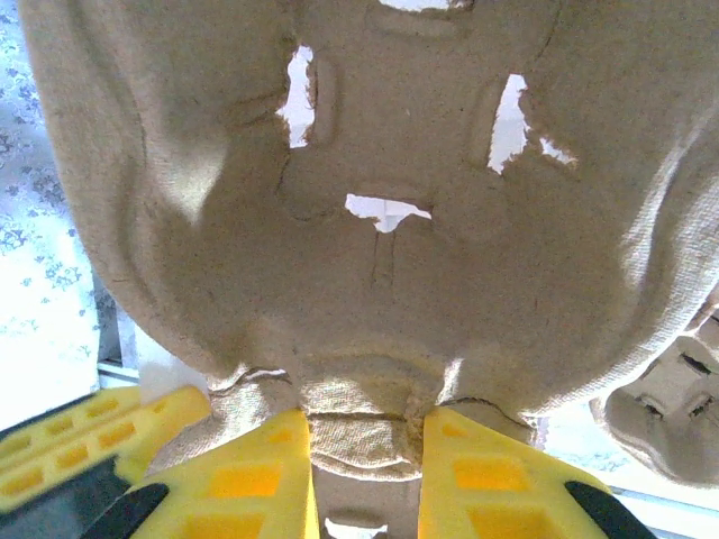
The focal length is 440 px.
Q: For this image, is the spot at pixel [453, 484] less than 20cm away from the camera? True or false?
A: True.
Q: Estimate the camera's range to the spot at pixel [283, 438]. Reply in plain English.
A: Around 7.9cm.
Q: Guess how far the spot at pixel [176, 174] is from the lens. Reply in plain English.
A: Close to 7.8cm.
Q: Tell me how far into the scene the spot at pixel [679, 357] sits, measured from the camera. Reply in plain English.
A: It's 30.9cm away.
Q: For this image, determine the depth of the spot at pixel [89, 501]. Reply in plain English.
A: Depth: 11.4cm.
